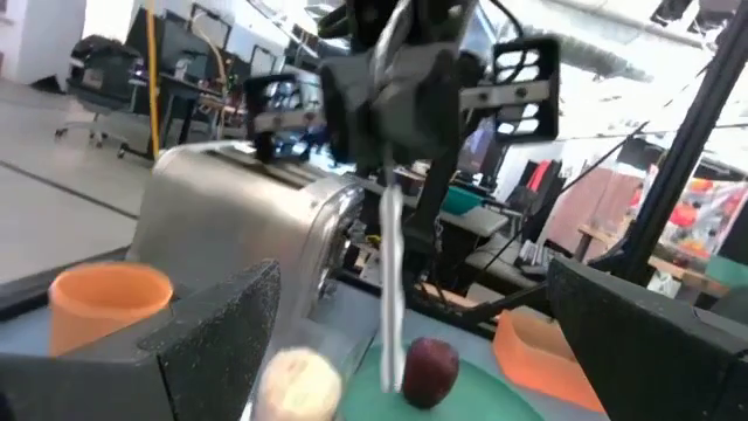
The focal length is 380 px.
1. What depth does the camera see the orange cup @ (105, 294) at in inches? Roughly is fine. Number only.
13
2. What depth does the camera see the dark red fruit at in inches? Roughly is fine. Number only.
17
3. I need to point straight at the orange cup @ (105, 294). How much left/right, how much up/down in inches? Roughly is fine. Number only. Count right and down as positive.
(-10, 5)
